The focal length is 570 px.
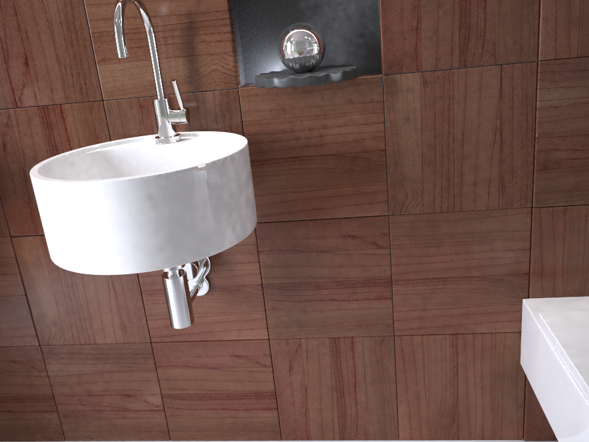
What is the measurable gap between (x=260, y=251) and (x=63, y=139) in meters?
0.54

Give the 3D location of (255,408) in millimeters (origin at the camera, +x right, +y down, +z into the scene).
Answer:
(-104, 504, 1545)

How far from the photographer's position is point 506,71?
1.19 meters

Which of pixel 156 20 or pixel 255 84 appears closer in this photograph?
pixel 156 20

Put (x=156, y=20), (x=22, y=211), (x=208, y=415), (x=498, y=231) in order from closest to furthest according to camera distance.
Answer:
(x=156, y=20) → (x=498, y=231) → (x=22, y=211) → (x=208, y=415)

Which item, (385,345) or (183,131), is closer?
(183,131)

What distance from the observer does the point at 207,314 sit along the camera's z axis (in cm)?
146

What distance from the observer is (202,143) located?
48.3 inches

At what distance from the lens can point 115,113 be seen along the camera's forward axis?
1.31 metres

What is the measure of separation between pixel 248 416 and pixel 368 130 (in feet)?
2.75

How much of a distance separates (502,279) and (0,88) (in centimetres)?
125

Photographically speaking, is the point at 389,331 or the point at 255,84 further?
the point at 389,331

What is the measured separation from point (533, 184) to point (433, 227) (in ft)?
0.77

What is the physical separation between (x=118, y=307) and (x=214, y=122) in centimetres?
56

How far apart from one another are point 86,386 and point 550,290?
4.04 feet

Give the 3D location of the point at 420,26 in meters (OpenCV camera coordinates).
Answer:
(0.26, -0.40, 1.18)

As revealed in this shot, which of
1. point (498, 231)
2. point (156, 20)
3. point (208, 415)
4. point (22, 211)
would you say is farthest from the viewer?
point (208, 415)

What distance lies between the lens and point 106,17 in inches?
48.6

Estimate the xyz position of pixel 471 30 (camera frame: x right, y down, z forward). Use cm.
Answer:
(36, -39, 117)

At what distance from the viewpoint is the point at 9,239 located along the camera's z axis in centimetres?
144

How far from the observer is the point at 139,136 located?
4.33ft

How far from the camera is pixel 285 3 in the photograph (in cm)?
130

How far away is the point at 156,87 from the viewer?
122 centimetres
